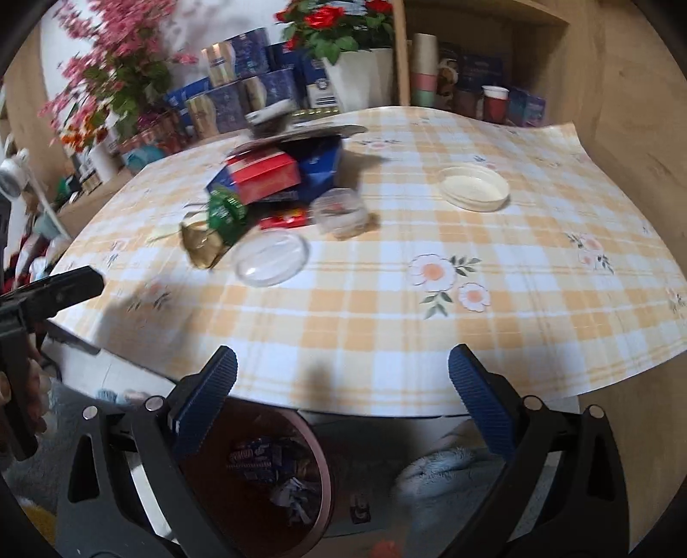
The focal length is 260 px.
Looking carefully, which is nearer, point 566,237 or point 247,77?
point 566,237

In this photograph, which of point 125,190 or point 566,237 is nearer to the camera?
point 566,237

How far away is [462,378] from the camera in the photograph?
94mm

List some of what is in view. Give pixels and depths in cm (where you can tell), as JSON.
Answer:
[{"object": "cream lid", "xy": [475, 189], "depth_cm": 27.6}, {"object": "brown trash bin", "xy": [320, 472]}, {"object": "clear lid", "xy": [271, 258]}, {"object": "fluffy rug", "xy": [447, 468], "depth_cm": 24.4}, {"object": "green wrapper", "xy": [226, 213], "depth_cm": 23.9}, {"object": "clear cup", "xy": [341, 210]}]

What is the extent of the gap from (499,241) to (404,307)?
12.1 cm

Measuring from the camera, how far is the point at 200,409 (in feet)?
0.237

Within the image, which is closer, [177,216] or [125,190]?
[177,216]

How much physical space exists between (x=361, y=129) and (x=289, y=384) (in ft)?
0.943

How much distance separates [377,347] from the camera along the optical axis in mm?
165

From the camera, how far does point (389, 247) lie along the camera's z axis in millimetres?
225

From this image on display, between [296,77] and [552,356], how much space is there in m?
0.882

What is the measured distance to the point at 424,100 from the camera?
50.0 cm

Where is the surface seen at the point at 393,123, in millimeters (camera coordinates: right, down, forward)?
(99, -306, 464)

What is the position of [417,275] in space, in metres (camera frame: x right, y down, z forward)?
(0.057, 0.000, 0.201)

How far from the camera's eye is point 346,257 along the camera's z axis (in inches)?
8.76

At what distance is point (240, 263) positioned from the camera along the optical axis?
0.762 feet

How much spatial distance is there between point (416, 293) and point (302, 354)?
9.2 cm

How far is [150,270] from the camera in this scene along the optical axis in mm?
247
